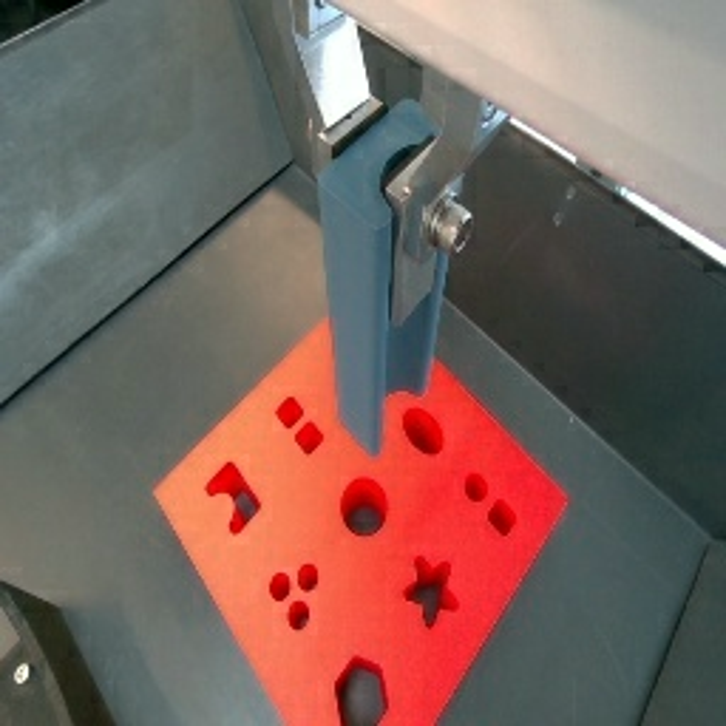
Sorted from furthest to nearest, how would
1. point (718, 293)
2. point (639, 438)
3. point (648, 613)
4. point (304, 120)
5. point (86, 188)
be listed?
point (304, 120) → point (86, 188) → point (639, 438) → point (648, 613) → point (718, 293)

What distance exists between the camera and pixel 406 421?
1.245 feet

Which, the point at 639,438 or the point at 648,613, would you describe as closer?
the point at 648,613

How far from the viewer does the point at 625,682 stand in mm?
332

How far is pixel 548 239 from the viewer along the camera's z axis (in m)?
0.369

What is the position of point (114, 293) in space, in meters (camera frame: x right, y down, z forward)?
(-0.258, -0.056, 0.473)

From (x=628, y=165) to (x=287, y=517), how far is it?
0.305 meters

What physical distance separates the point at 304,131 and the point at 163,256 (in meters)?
0.201

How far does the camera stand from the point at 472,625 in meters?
0.303

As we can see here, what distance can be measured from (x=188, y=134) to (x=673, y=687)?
591 millimetres

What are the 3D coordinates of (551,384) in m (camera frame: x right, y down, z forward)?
(0.193, 0.016, 0.432)

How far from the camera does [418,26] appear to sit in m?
0.078

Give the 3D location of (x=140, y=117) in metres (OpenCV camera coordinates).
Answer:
(-0.233, -0.200, 0.476)

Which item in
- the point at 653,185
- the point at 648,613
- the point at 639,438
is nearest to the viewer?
the point at 653,185

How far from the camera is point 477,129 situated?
99mm

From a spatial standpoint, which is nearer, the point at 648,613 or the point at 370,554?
the point at 370,554

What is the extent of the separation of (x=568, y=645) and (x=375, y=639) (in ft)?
0.527

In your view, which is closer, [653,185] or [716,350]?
[653,185]

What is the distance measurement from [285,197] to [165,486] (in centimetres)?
31.4

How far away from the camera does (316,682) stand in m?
0.289

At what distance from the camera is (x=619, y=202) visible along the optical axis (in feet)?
1.027

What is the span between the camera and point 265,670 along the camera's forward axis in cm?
29.2
